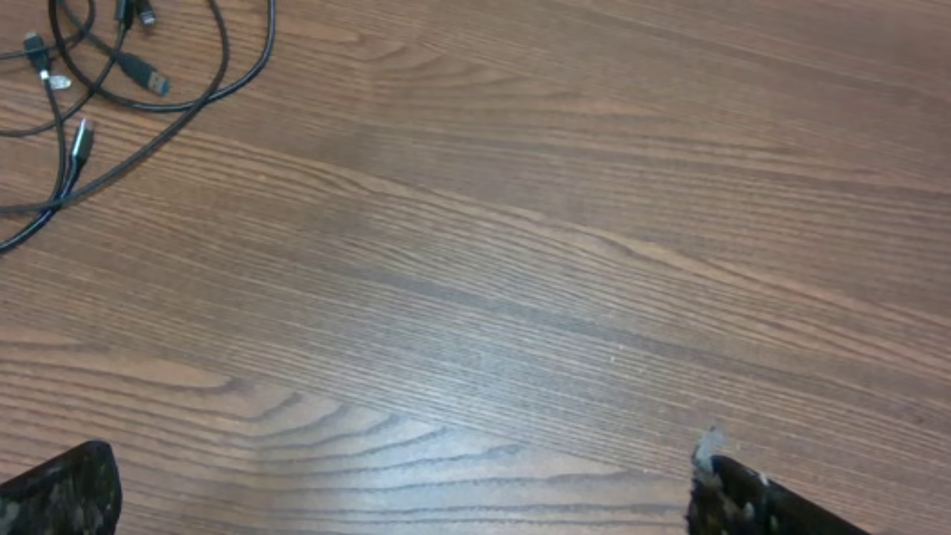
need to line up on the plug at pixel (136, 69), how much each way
Left: 20.0cm; up: 1.8cm
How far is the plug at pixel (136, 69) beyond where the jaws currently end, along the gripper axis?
37.1cm
